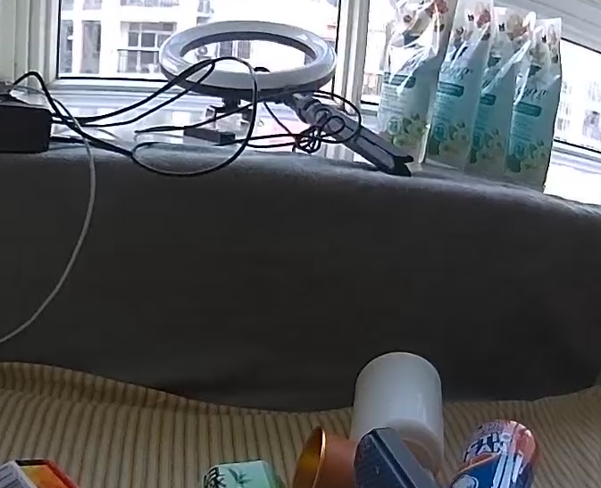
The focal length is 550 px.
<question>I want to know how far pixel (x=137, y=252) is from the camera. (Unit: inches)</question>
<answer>17.3 inches, roughly.</answer>
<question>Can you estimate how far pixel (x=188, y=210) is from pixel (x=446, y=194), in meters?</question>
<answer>Roughly 0.237 meters in a straight line.</answer>
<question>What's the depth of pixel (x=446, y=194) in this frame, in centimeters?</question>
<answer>Around 50.2 centimeters.</answer>
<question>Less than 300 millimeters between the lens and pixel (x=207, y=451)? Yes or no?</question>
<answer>no</answer>
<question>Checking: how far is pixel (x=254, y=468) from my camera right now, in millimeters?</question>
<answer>Approximately 307 millimeters.</answer>
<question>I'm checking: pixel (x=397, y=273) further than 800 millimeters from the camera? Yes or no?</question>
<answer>no</answer>
